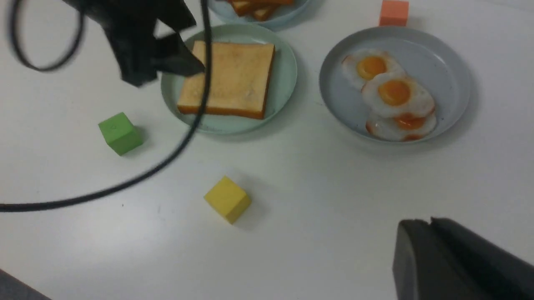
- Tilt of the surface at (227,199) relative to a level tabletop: 1°
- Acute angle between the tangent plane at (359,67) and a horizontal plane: 8°
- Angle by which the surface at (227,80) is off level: 2°
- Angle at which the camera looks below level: 61°
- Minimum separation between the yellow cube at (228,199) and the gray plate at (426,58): 6.2 inches
